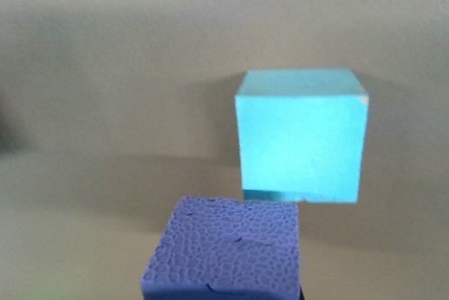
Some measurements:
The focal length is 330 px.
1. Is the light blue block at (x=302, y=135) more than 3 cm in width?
yes
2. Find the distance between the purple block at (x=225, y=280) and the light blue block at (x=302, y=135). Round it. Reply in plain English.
Taking depth into account, the purple block at (x=225, y=280) and the light blue block at (x=302, y=135) are 8 cm apart.
